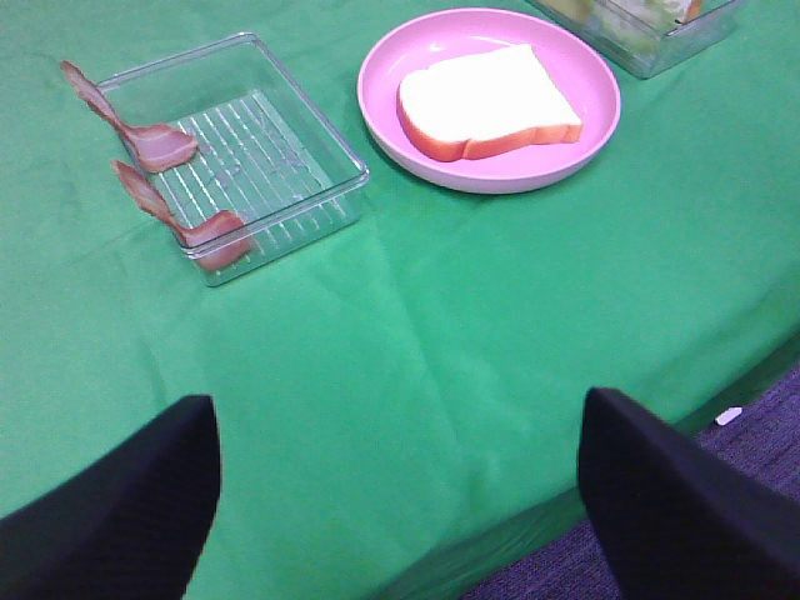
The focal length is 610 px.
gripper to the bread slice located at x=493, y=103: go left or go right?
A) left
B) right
B) right

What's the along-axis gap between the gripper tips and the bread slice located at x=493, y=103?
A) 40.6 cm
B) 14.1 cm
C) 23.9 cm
A) 40.6 cm

